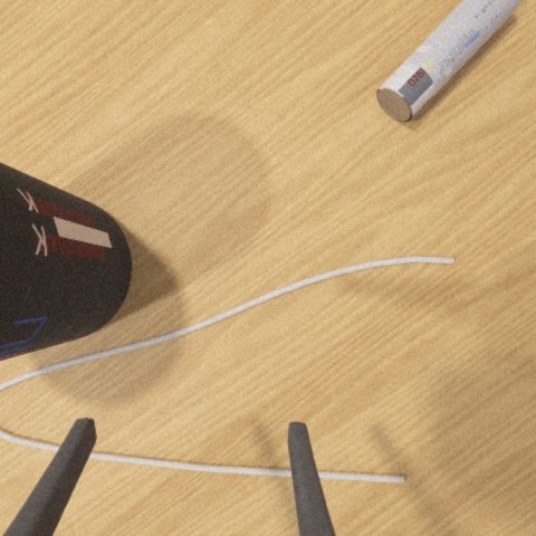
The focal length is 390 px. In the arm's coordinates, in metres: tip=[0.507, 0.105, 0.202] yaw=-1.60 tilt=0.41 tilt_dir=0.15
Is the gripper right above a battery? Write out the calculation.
Battery: at (441, 56)
Spot straight below the gripper: (235, 352)
Error right in the image ~ 0.092 m
Error up in the image ~ 0.136 m
Image right, in the arm's axes = (cos(yaw), sin(yaw)) = (cos(-1.60), sin(-1.60)) = (-0.029, -1.000)
Image up, in the arm's axes = (-sin(yaw), cos(yaw)) = (1.000, -0.029)
Move = error right * image right + error up * image up = 0.092 * (-0.029, -1.000) + 0.136 * (1.000, -0.029) = (0.133, -0.096) m
New position = tip + move = (0.507, 0.105) + (0.133, -0.096) = (0.640, 0.009) m
Length of the move = sqrt(0.133**2 + (-0.096)**2) = 0.164 m
Lined up (within 0.02 m)? 0.164 >= 0.02, so no
